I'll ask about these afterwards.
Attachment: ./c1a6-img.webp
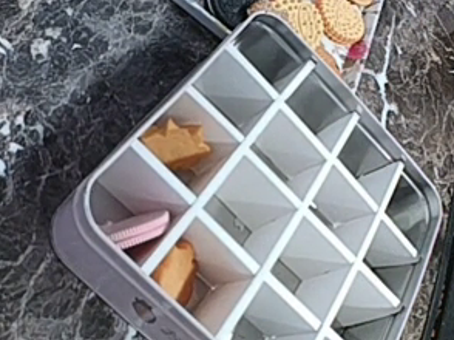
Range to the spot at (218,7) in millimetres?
346 mm
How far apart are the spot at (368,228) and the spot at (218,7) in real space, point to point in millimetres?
173 mm
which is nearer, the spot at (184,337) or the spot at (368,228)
the spot at (184,337)
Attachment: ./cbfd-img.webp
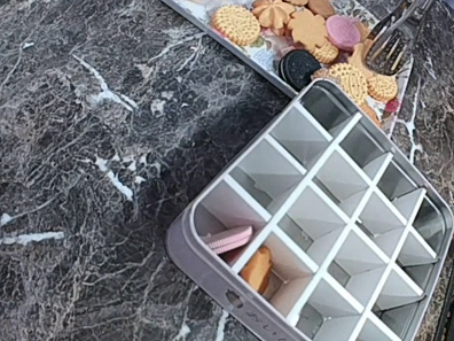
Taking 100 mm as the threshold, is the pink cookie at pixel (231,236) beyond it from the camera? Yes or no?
yes
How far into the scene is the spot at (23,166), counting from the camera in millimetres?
247 mm
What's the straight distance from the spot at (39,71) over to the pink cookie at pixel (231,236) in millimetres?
194 mm
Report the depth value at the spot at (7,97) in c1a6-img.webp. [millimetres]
263 mm
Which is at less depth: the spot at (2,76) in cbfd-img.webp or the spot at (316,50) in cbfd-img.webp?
the spot at (2,76) in cbfd-img.webp
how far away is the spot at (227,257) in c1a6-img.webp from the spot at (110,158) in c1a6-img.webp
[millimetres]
74 mm
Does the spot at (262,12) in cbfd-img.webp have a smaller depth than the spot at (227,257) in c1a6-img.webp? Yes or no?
no
